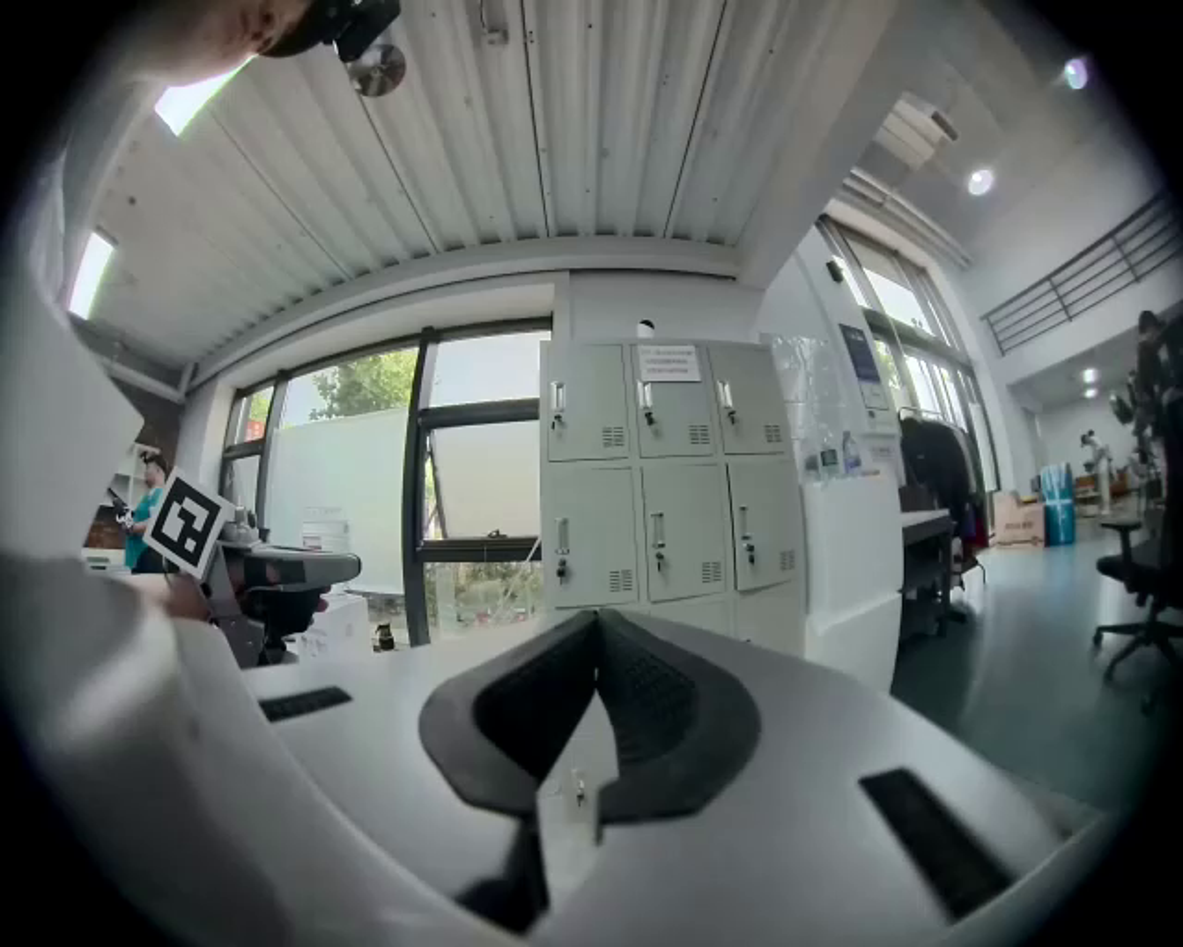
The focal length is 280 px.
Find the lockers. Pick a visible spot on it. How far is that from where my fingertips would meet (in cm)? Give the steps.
Where the fingertips would meet: at (580, 606), depth: about 10.7 cm
Lockers: at (670, 498), depth: about 86.3 cm
Forward = object depth - fingertip depth = 86.3 - 10.7 = 75.6 cm
Right of the fingertips: about 23.4 cm
Down from the fingertips: about 2.1 cm
Straight-line distance = sqrt(forward^2 + right^2 + down^2) = sqrt(75.6^2 + 23.4^2 + 2.1^2) = 79.2 cm
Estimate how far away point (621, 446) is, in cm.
88.7
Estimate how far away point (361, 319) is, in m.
1.45
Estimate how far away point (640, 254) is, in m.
1.42
